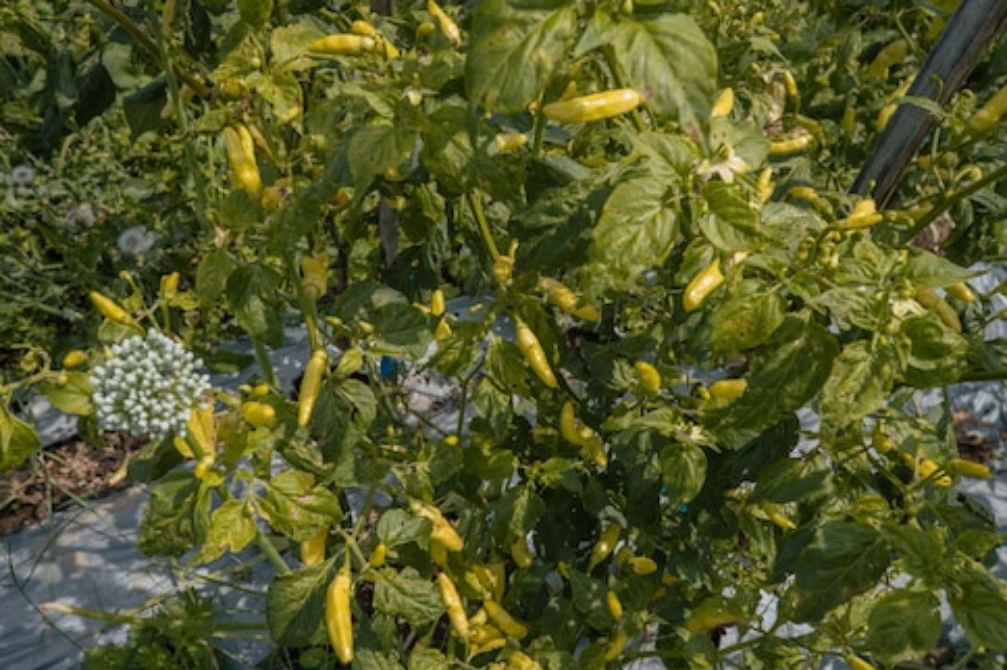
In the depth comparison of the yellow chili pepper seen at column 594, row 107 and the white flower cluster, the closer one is the yellow chili pepper.
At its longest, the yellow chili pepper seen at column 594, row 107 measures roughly 1.8in.
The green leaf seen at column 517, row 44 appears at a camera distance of 16.6in.
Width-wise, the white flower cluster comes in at 2.4in.
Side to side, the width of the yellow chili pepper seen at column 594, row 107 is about 0.5in.
